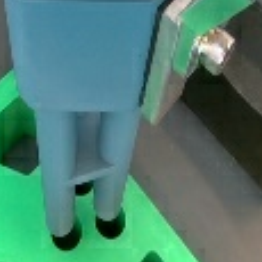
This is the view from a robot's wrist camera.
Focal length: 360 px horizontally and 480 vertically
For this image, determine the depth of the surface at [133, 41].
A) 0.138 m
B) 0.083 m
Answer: A
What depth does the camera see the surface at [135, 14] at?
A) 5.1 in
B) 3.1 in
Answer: A
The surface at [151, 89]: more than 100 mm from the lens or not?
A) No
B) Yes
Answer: B
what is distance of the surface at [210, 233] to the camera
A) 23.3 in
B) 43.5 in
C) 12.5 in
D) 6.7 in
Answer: C
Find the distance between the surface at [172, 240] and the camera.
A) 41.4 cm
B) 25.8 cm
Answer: B
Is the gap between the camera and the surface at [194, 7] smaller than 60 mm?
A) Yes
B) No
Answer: B
